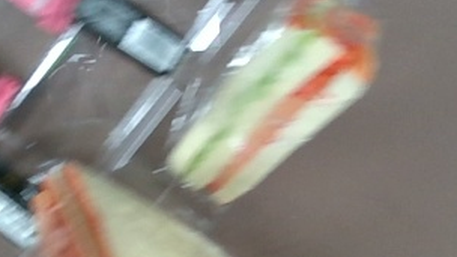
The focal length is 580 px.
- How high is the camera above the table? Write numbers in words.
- five hundred ten millimetres
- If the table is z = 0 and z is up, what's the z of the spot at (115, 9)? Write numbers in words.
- one hundred forty-two millimetres
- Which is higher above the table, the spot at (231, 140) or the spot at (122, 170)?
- the spot at (231, 140)
